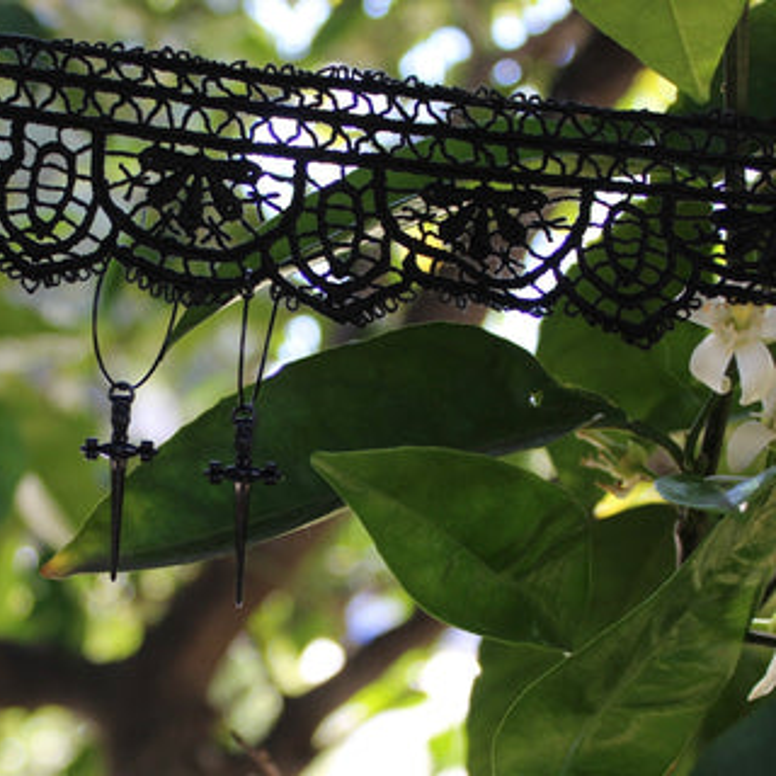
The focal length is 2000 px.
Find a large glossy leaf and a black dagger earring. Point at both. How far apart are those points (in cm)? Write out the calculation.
Large glossy leaf: pixel (335, 418), depth ≈ 30.2 cm
Black dagger earring: pixel (246, 447), depth ≈ 27.3 cm
Offset in the image plane ≈ 1.5 cm
Depth offset = 30.2 − 27.3 = 2.9 cm
Total distance = √(offset in the image plane² + depth offset²) = √(1.5² + 2.9²) = 3.3 cm
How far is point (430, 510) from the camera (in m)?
0.284
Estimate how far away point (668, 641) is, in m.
0.276
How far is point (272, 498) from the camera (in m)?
0.300
